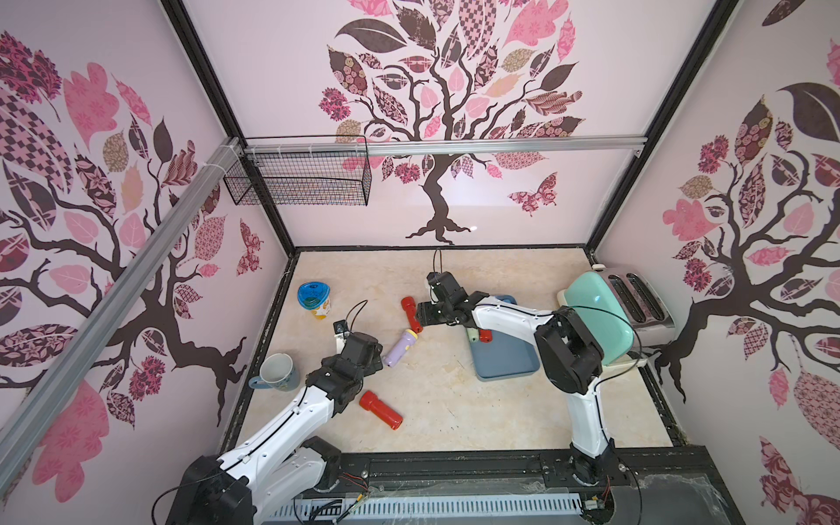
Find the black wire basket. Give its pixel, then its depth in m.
(253, 179), 0.976 m
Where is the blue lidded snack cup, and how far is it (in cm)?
(313, 295), 96.1 cm
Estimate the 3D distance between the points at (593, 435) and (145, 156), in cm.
104.2
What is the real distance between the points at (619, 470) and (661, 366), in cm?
35.4
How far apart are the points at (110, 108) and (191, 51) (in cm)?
28.4
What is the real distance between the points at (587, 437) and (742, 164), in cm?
66.8
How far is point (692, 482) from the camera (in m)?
0.74
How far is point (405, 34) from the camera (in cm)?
75.0
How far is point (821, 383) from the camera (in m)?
0.55
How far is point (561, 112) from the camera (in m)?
0.90
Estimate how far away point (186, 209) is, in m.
0.70
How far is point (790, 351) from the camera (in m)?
0.59
